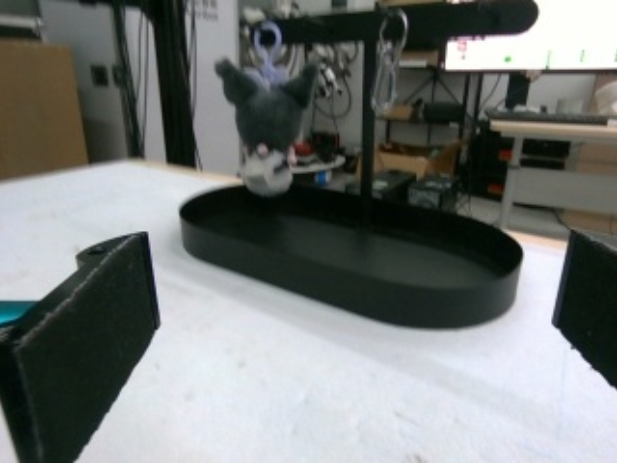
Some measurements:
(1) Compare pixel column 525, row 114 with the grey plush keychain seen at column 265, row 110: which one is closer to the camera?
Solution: the grey plush keychain seen at column 265, row 110
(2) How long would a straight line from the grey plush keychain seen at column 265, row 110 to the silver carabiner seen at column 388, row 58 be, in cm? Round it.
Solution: 12 cm
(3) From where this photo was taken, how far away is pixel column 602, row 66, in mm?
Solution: 1418 mm
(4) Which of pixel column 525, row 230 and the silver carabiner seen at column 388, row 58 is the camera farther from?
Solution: pixel column 525, row 230
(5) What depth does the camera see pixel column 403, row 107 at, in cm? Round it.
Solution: 324 cm
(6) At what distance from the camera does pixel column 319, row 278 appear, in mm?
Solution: 282 mm
